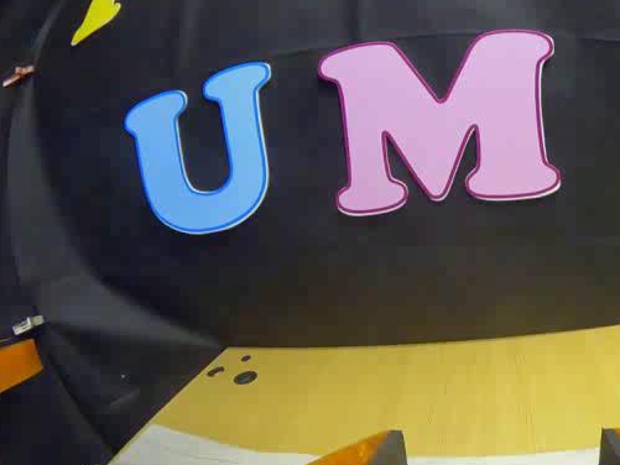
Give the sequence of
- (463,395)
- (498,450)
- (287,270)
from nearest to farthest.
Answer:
(498,450)
(463,395)
(287,270)

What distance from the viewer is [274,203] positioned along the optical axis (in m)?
0.809

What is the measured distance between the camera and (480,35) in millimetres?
563

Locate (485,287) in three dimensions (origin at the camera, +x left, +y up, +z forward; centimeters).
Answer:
(-34.4, -12.5, 72.1)

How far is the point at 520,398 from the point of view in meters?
0.529

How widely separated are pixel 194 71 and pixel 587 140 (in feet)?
2.628

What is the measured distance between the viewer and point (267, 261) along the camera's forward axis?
866mm

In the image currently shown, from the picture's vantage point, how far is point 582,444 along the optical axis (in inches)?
14.53

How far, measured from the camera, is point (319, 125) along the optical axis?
0.722m

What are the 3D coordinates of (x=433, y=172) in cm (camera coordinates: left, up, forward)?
(-21.2, 12.1, 66.8)

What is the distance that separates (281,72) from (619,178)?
0.680 meters

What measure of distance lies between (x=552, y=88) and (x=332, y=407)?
0.764 m

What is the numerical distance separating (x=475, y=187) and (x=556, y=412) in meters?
0.459

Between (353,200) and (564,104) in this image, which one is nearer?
(564,104)

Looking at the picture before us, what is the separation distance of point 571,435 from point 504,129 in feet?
1.891

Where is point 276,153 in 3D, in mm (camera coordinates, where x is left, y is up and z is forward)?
(75, 169, 772)

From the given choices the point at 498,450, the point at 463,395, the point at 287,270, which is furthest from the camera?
the point at 287,270

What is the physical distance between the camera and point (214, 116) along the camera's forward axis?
78.8 cm

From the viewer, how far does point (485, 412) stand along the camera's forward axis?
527 millimetres

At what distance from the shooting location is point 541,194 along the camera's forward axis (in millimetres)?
614

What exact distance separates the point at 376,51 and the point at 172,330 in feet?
2.926

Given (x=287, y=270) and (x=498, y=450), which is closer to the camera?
(x=498, y=450)

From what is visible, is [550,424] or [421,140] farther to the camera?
[421,140]
